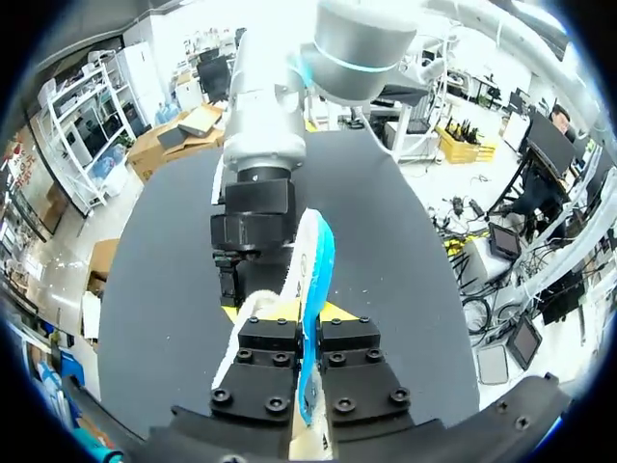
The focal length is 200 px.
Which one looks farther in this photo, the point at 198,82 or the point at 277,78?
the point at 198,82

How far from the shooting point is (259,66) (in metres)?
0.176

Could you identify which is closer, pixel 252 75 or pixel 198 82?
pixel 252 75

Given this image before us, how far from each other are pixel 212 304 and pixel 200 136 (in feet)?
3.719

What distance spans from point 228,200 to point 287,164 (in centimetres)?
7.2

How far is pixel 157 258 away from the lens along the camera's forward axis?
1.007ft

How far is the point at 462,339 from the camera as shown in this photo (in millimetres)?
201

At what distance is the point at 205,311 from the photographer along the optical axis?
25.2cm

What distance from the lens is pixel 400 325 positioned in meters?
0.230

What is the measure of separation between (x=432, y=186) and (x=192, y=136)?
1829 mm

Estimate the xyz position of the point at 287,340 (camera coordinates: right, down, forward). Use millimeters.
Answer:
(-9, 46, 73)

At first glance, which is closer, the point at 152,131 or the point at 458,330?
the point at 458,330

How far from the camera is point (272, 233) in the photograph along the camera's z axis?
0.158 m

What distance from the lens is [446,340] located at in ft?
0.673

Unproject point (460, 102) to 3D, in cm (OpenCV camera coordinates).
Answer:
(219.1, -180.9, 195.4)

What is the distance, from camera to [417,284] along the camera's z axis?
262 mm

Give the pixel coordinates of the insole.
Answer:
(313, 261)

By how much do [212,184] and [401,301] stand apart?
43.1 cm
